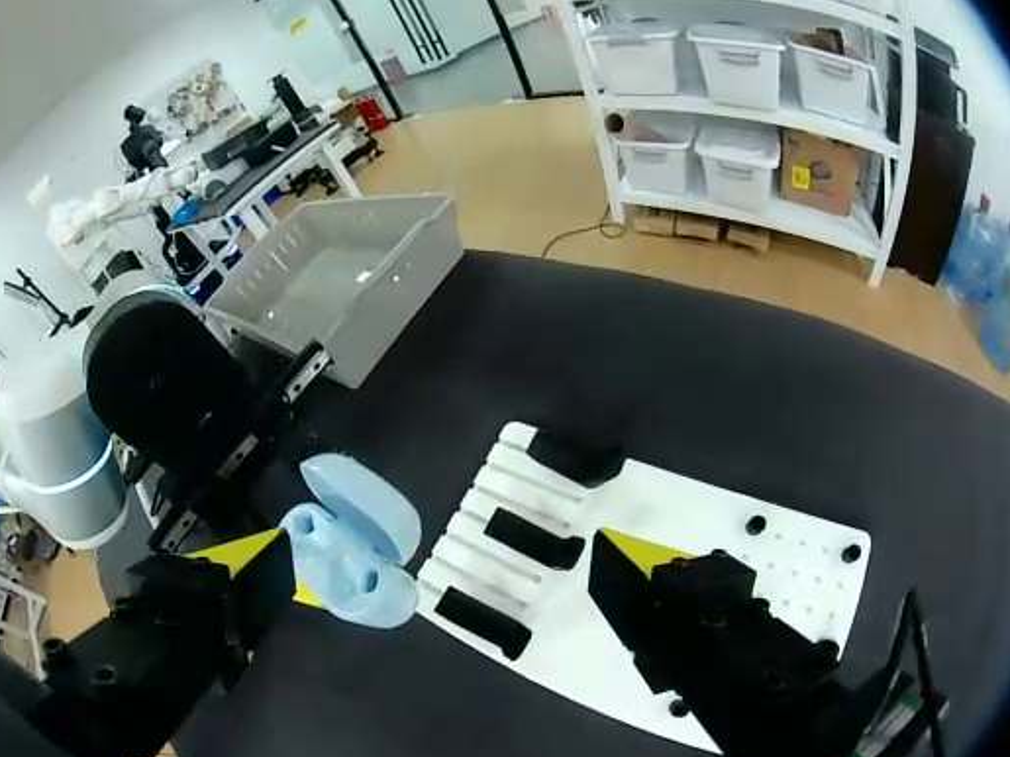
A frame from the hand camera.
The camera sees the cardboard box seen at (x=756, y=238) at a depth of 46.3 inches.
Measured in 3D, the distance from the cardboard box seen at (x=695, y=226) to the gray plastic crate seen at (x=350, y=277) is 55.8 inches.
